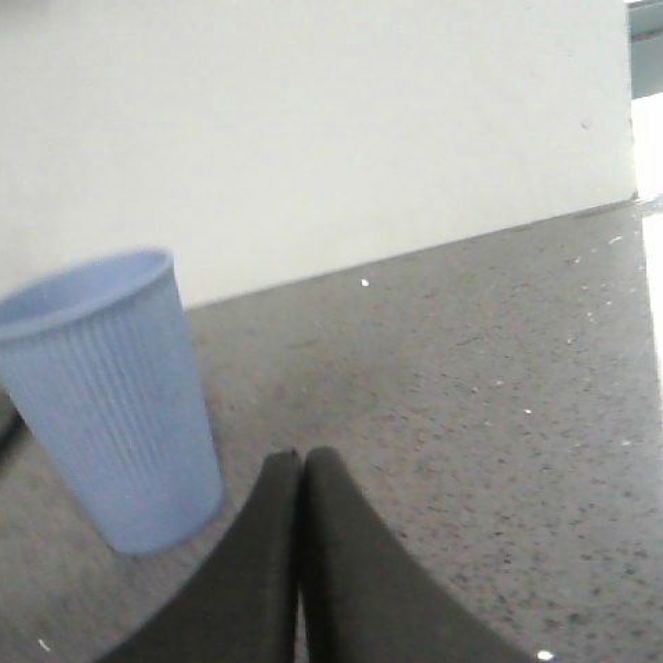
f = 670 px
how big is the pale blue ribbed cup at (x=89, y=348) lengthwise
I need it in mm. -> 130 millimeters
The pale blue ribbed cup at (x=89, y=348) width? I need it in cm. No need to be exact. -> 6 centimeters
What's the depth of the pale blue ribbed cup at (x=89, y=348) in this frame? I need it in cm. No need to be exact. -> 24 centimeters
